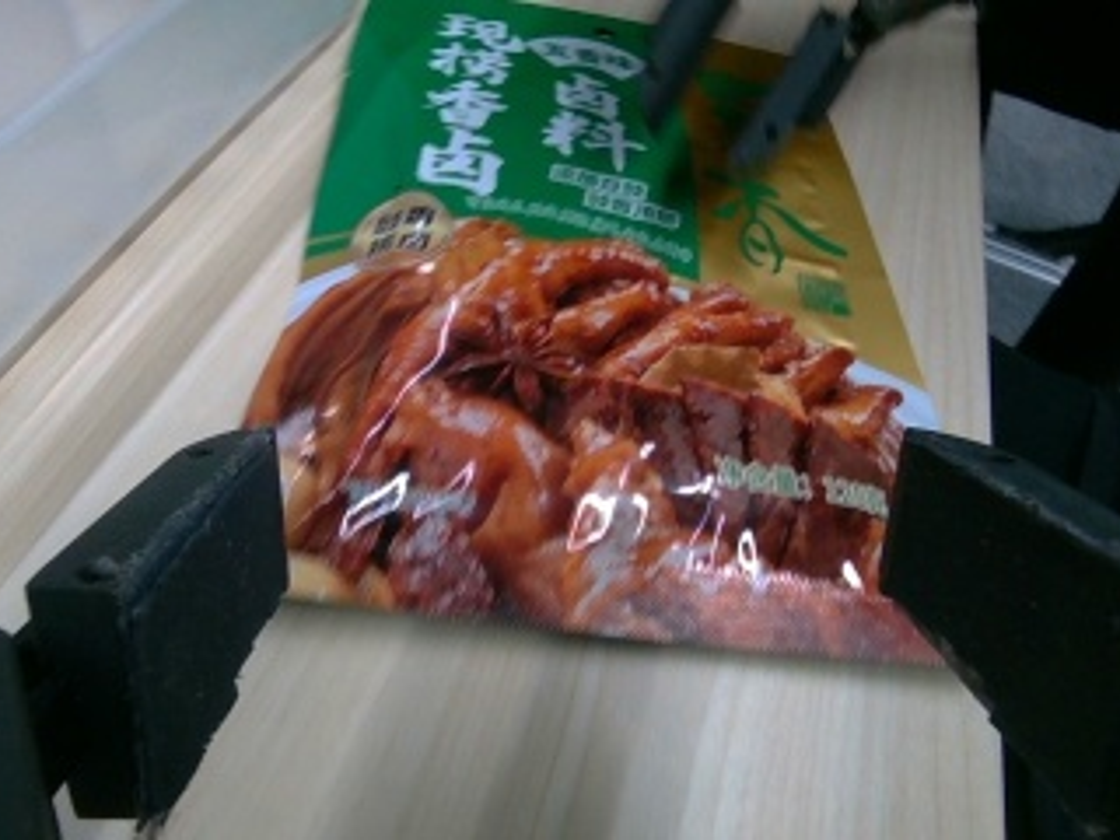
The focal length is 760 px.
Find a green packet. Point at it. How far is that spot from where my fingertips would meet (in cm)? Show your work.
Where the fingertips would meet: pixel (582, 471), depth ≈ 11.4 cm
Green packet: pixel (586, 393), depth ≈ 16.6 cm
Forward = object depth − fingertip depth = 16.6 − 11.4 = 5.2 cm
Right of the fingertips ≈ 0.5 cm
Down from the fingertips ≈ -1.3 cm
Distance = √(forward² + right² + down²) = √(5.2² + 0.5² + (-1.3)²) = 5.4 cm
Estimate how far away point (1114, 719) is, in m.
0.063
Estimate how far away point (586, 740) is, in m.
0.139
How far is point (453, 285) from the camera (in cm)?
17.4
